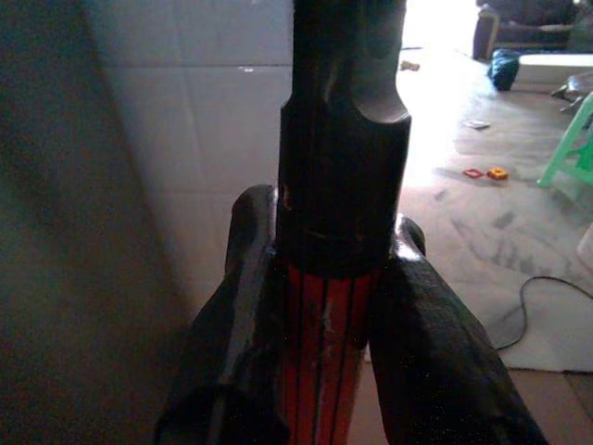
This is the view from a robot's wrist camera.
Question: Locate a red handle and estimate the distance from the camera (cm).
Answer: (321, 349), 8 cm

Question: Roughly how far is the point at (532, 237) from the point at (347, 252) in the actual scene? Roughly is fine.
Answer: 152 cm

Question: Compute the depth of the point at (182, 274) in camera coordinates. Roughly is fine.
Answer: 84 cm

